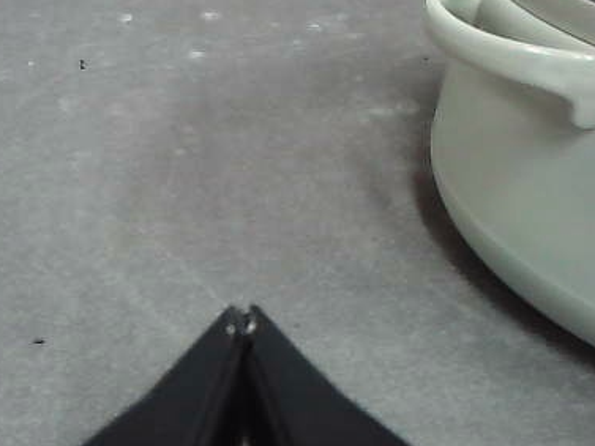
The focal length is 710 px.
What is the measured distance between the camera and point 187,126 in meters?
0.407

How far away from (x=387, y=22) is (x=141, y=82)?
20.4cm

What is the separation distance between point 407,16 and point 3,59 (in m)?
0.302

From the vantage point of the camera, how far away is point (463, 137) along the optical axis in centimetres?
29.2

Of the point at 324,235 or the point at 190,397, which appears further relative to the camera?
the point at 324,235

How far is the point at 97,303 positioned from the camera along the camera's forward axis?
0.291m

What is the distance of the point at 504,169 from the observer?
0.889 feet

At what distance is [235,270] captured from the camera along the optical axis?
0.314 metres

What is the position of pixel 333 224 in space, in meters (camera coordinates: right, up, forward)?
(0.017, -0.001, 0.344)

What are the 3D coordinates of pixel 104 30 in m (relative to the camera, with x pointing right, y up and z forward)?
(-0.140, 0.140, 0.506)

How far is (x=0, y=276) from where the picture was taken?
298mm

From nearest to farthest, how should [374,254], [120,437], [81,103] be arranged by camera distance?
1. [120,437]
2. [374,254]
3. [81,103]

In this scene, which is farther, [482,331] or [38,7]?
[38,7]

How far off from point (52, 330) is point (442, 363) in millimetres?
151

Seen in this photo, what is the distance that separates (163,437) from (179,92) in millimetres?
373

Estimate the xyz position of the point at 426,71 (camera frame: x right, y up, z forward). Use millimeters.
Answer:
(86, 101, 480)

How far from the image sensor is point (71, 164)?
1.208ft

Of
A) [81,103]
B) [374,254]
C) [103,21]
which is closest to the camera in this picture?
[374,254]

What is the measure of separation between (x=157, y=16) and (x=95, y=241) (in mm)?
269

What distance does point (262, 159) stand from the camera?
38.4 centimetres

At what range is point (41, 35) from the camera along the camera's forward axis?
1.615 feet

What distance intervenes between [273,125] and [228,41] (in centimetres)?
12.0

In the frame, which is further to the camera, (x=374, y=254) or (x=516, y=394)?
(x=374, y=254)
